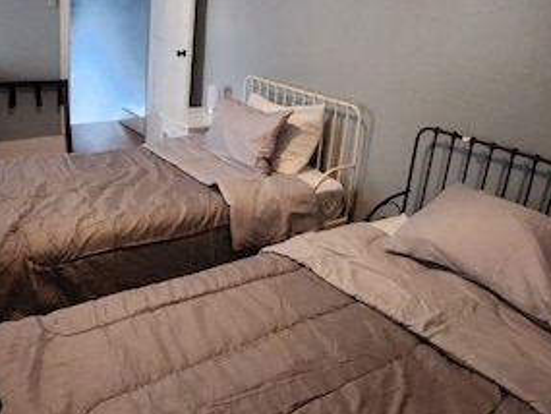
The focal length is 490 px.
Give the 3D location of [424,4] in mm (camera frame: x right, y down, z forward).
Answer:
(675, -961, 2324)

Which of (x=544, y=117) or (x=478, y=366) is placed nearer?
(x=478, y=366)

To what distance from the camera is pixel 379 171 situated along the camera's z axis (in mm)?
2742

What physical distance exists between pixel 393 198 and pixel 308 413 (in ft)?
5.22

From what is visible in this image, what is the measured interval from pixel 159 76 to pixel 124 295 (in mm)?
2878

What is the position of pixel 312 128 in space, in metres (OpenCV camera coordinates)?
(0.18, -0.45, 2.76)

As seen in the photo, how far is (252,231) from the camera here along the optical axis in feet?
7.64

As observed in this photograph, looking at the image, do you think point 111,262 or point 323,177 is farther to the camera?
point 323,177

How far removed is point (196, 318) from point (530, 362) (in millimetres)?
908

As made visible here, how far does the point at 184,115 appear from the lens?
3483 millimetres

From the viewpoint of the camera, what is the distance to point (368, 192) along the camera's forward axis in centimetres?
284

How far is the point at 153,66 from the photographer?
4.08 meters

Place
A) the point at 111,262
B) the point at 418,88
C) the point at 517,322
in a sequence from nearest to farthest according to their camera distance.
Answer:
the point at 517,322 < the point at 111,262 < the point at 418,88

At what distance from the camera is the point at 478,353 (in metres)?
1.52

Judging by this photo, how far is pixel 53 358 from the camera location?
125cm

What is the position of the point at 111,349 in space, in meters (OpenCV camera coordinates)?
(-0.45, 0.37, 1.31)

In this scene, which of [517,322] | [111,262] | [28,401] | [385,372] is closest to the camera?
[28,401]

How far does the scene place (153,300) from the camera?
1529 mm

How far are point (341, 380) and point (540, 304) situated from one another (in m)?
0.67

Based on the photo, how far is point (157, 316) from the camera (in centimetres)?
146

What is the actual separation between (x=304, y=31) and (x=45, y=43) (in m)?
2.16

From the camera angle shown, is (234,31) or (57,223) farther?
(234,31)

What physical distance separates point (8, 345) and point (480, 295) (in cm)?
144
